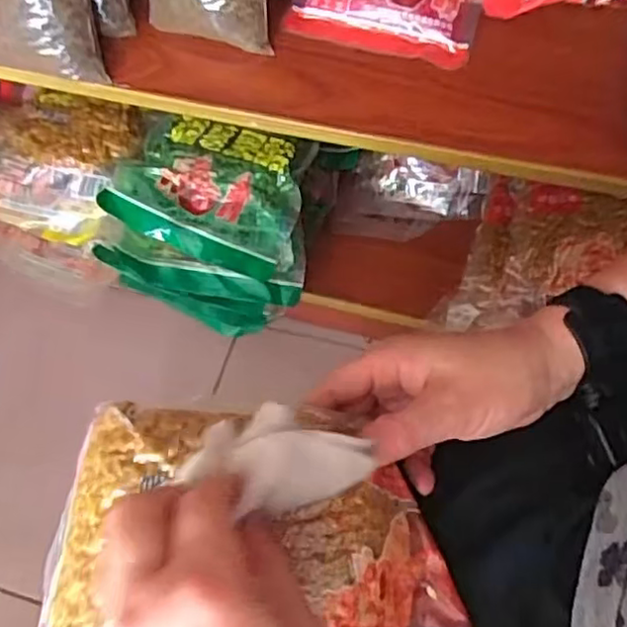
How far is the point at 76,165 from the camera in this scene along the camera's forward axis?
29.26 inches

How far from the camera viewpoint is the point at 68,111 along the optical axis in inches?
30.53

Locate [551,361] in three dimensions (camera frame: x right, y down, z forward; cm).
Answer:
(12.3, 2.4, 34.2)

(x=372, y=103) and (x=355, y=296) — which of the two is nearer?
(x=372, y=103)

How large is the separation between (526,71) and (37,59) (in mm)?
418

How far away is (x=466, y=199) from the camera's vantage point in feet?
2.72

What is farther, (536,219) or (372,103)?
(536,219)

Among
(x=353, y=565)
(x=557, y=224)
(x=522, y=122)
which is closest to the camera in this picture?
(x=353, y=565)

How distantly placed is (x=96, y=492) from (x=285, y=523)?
9.1cm

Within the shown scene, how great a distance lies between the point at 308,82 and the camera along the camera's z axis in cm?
55.6

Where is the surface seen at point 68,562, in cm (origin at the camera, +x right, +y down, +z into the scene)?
(-11.4, 11.5, 31.4)

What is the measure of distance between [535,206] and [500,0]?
206 millimetres

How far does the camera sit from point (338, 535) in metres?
0.32

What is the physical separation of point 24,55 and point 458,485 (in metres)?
0.49

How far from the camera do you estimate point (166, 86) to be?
1.867ft

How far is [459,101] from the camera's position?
1.785ft

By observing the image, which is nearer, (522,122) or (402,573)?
(402,573)

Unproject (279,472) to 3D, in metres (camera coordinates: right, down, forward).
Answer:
(-0.015, 0.069, 0.293)

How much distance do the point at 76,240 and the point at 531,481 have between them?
1.928 feet

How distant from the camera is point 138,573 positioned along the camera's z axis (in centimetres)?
23.7

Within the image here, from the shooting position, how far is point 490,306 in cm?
68.0

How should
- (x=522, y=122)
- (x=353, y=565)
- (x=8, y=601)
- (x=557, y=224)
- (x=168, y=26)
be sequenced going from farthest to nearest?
(x=8, y=601)
(x=557, y=224)
(x=168, y=26)
(x=522, y=122)
(x=353, y=565)

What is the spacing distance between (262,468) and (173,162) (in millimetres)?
475
